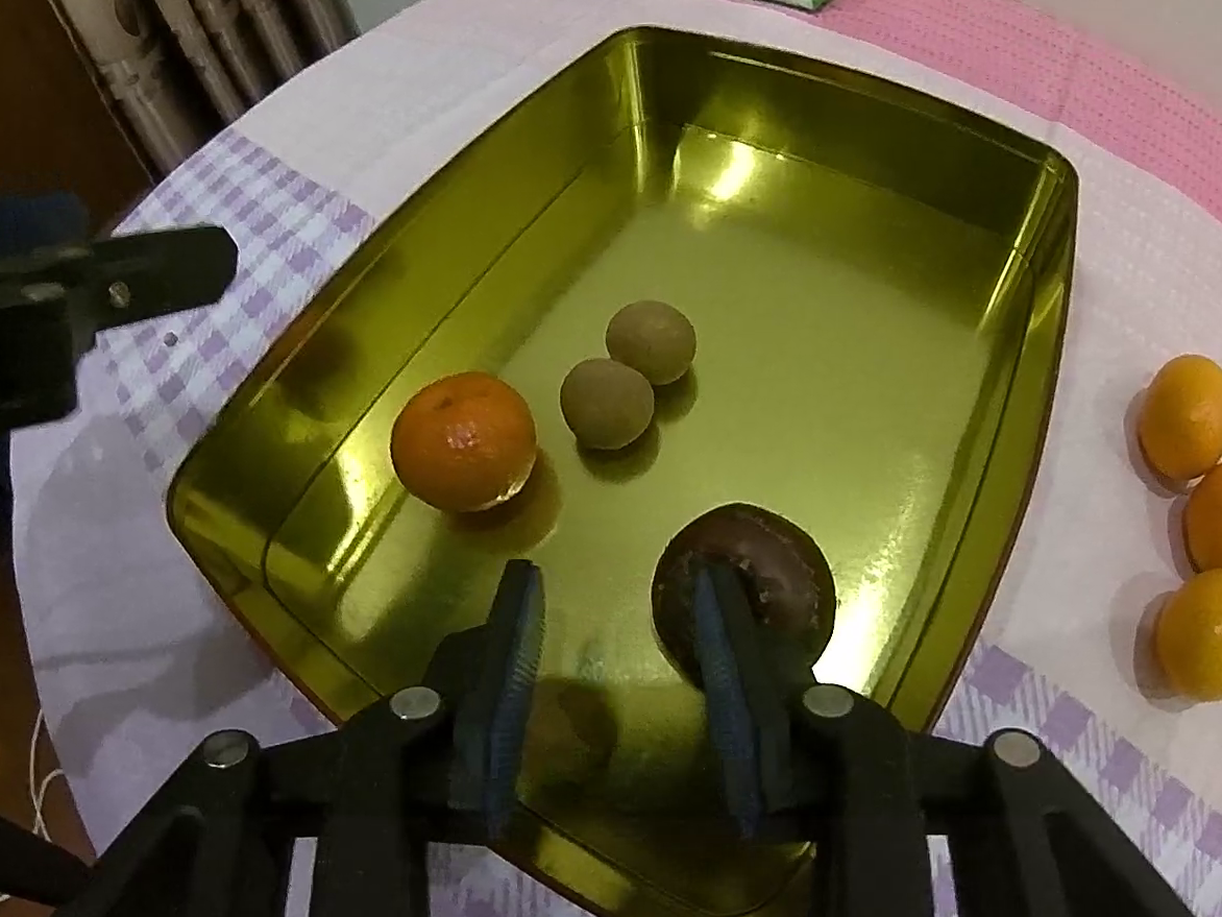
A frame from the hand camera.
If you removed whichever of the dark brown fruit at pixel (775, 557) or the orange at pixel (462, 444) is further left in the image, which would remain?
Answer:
the dark brown fruit
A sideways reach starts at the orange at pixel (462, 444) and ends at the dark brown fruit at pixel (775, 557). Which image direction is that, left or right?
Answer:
right
